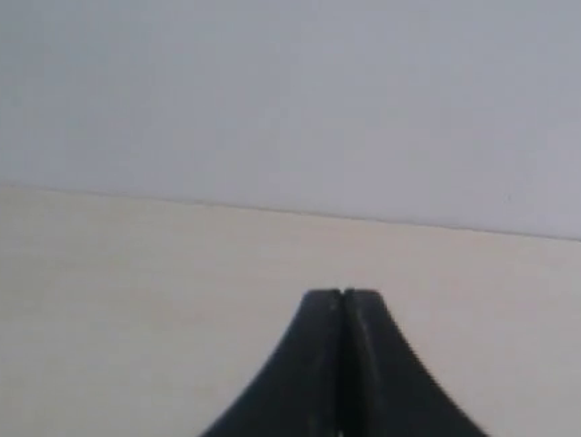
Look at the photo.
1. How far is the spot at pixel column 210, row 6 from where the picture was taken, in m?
0.533
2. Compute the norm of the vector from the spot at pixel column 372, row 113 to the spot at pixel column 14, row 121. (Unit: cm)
32.6
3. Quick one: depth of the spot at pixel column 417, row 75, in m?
0.565
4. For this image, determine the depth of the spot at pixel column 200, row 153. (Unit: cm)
63.2
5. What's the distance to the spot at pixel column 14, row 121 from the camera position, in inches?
24.4
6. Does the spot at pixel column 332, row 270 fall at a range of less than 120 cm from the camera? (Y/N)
Y
